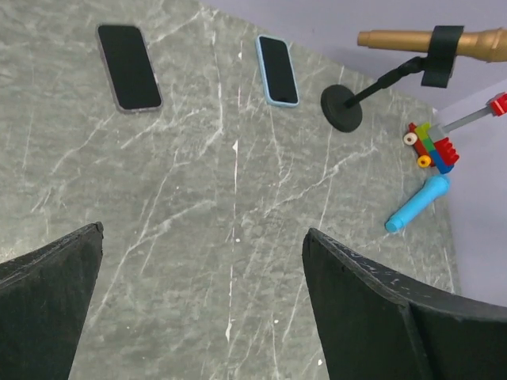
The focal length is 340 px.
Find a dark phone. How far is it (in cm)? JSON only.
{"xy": [128, 66], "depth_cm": 53.5}
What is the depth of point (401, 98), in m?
0.868
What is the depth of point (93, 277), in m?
0.138
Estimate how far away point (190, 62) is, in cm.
60.2
